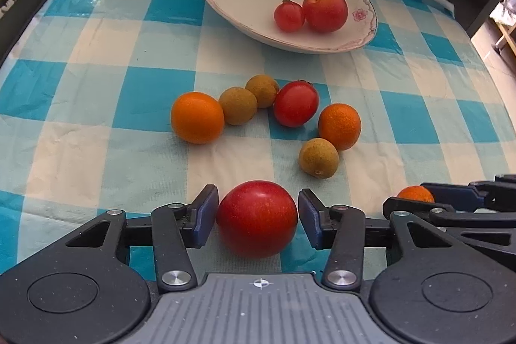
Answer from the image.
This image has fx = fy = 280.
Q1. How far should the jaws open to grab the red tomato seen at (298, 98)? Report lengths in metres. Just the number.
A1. 0.037

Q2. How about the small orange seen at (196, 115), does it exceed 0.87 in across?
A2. yes

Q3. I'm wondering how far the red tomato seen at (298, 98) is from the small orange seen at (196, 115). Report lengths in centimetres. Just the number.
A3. 7.3

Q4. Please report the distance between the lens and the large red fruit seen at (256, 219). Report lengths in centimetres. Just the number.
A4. 12.7

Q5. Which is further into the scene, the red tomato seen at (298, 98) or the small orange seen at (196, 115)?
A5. red tomato

